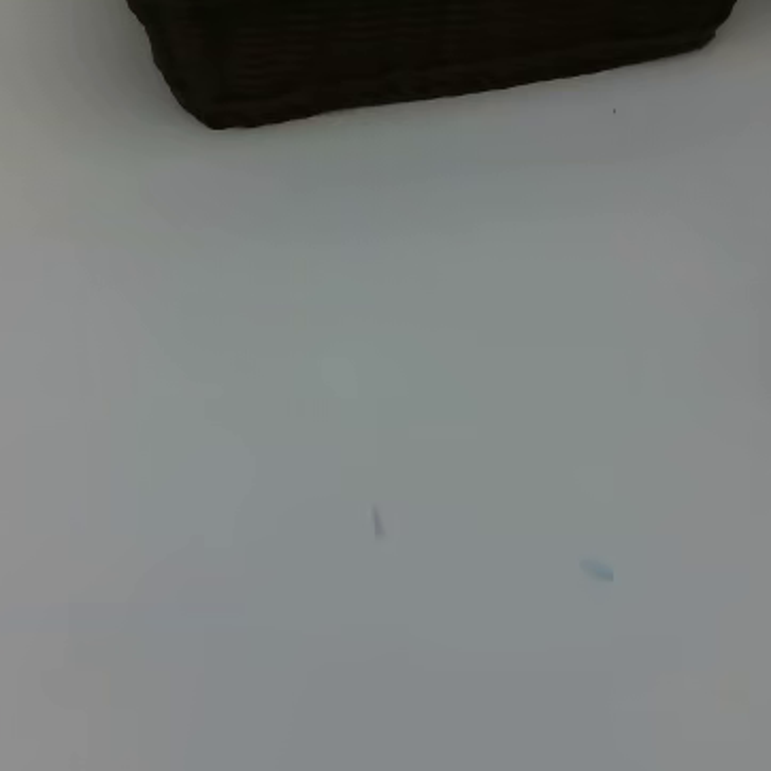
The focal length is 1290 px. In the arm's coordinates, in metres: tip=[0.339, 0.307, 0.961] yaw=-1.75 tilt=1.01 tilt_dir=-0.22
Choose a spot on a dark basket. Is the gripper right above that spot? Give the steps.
Dark basket: pixel (448, 3)
Where the gripper would land: below the picture
Gap right in the picture ≈ 0.051 m
Gap up in the picture ≈ 0.356 m
Picture right, in the arm's axes = (cos(yaw), sin(yaw)) = (cos(-1.75), sin(-1.75)) = (-0.178, -0.984)
Picture up, in the arm's axes = (-sin(yaw), cos(yaw)) = (0.984, -0.178)
Move = gap right × picture right + gap up × picture up = 0.051 × (-0.178, -0.984) + 0.356 × (0.984, -0.178) = (0.341, -0.114) m
New position = tip + move = (0.339, 0.307) + (0.341, -0.114) = (0.680, 0.193) m
Distance to move = √(0.341² + (-0.114)²) = 0.360 m
Lined up (within 0.02 m)? 0.360 ≥ 0.02, so no
